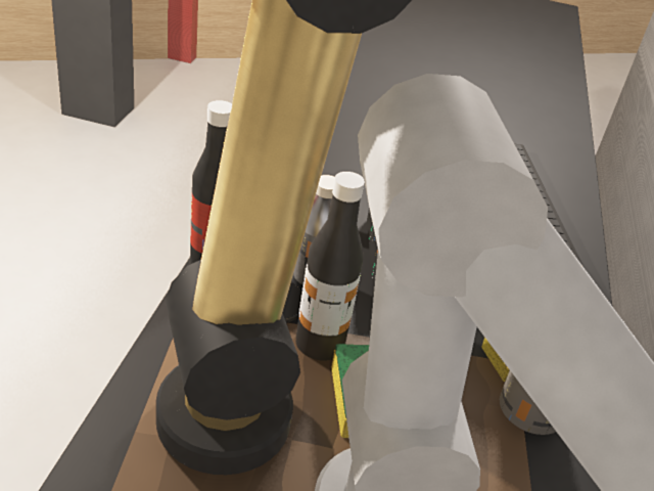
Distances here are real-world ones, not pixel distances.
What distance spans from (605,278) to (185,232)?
1434 mm

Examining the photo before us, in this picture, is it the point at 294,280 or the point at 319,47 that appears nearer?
the point at 319,47

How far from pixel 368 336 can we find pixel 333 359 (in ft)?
0.26

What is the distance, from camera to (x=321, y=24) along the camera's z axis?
0.48 meters

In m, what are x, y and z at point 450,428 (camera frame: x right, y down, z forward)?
(0.096, 0.142, 0.585)

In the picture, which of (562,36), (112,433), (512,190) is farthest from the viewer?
(562,36)

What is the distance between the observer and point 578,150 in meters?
1.39

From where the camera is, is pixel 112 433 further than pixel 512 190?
Yes

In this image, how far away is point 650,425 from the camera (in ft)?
1.50

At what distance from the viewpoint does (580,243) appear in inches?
44.94

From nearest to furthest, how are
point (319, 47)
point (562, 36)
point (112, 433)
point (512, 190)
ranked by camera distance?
point (512, 190) → point (319, 47) → point (112, 433) → point (562, 36)

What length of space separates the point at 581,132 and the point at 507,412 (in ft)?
2.60

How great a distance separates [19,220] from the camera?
2189 mm

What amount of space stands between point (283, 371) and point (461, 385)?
17.8 centimetres

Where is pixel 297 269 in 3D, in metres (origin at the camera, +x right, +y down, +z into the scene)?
(-0.037, 0.030, 0.951)

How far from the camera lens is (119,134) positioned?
2.64 m

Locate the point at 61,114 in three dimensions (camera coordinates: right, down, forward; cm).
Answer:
(-95.2, -47.1, 269.0)

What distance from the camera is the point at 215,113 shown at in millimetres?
836

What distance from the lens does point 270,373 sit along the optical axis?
67.5cm

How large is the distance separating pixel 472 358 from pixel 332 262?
24.1 centimetres

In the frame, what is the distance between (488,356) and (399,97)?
0.51 m

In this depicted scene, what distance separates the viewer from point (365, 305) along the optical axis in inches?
37.91

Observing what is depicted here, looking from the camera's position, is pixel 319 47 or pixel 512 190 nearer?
pixel 512 190
